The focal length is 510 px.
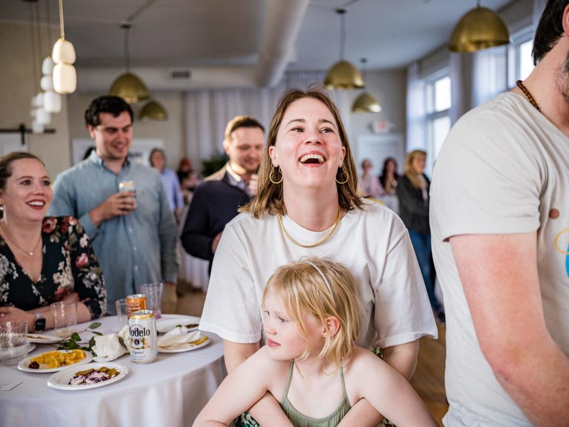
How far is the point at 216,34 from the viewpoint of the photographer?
7480mm

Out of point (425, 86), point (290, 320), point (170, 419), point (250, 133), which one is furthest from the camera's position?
point (425, 86)

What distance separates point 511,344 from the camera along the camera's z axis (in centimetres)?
86

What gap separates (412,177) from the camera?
519 cm

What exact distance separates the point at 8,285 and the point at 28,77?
4.92m

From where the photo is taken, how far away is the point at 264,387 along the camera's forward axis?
1420 mm

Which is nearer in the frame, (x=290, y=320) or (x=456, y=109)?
(x=290, y=320)

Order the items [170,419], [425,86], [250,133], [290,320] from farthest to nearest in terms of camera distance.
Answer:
[425,86] → [250,133] → [170,419] → [290,320]

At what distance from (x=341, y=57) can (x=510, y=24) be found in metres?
3.26

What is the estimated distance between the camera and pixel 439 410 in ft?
10.1

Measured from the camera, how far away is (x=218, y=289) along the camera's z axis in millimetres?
1582

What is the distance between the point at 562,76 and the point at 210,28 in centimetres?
682

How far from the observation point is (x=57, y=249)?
238 centimetres

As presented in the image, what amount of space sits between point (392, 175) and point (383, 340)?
688cm

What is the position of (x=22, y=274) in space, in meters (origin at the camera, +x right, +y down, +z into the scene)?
(-1.14, 0.26, 2.24)

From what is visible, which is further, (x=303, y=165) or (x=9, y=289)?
(x=9, y=289)

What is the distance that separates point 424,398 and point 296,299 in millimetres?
2294

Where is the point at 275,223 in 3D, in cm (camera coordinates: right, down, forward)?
(-3, 3, 164)

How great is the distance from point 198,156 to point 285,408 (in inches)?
377

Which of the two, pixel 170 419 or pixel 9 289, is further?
pixel 9 289

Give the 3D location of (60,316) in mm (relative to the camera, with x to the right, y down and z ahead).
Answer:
(-939, 434, 2158)

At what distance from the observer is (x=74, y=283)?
2.41 m

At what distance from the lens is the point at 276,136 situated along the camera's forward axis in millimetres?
1672
